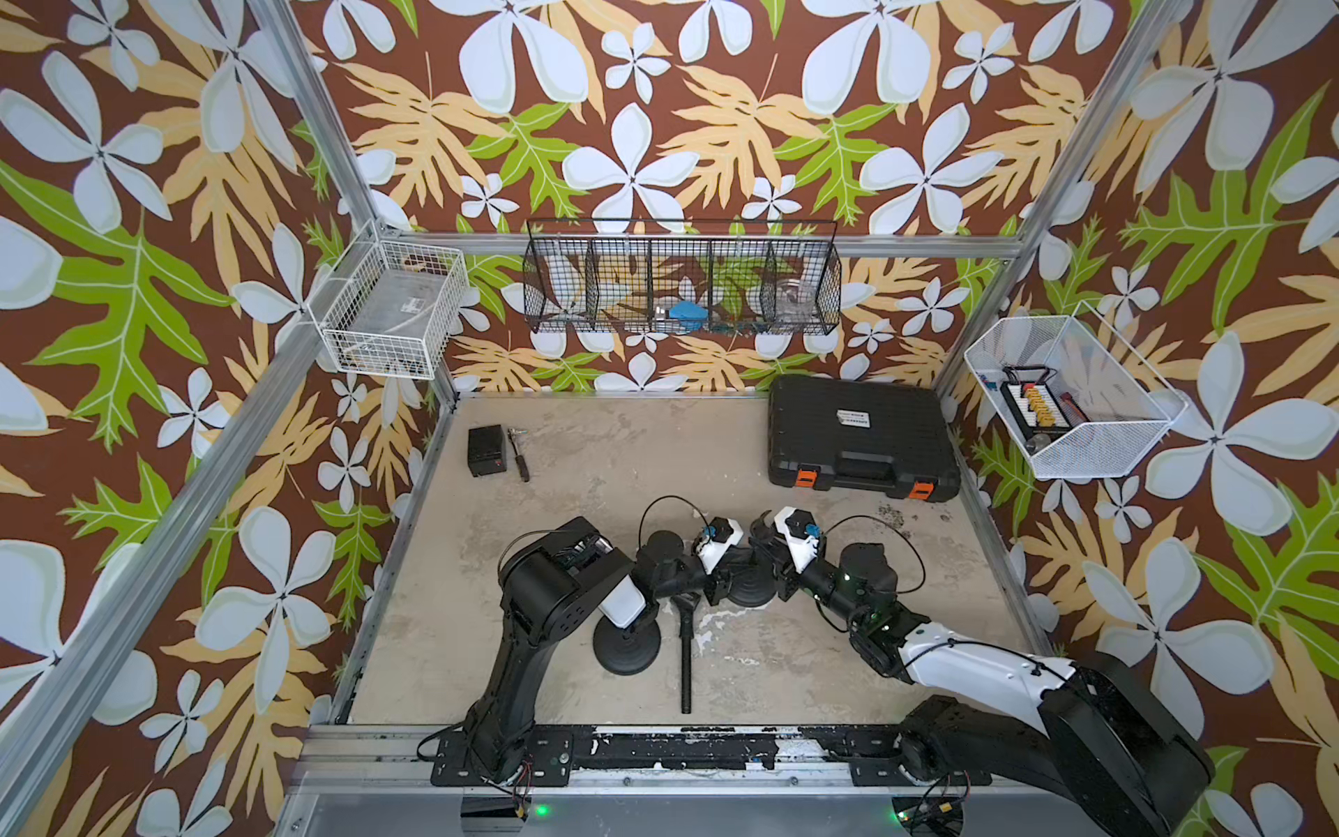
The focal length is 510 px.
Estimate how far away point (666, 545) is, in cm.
77.6
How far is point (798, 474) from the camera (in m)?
1.021
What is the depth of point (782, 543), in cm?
79.4
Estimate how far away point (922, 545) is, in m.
0.987
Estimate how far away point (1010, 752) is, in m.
0.537
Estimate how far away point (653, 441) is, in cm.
114.8
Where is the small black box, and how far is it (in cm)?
(486, 451), 107.7 cm
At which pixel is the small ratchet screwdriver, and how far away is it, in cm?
(513, 434), 113.5 cm
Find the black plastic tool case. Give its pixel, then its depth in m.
(852, 430), 1.076 m
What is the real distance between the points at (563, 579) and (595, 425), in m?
0.656
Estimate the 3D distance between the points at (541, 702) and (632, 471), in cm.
47.2
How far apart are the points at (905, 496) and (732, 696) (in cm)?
52.8
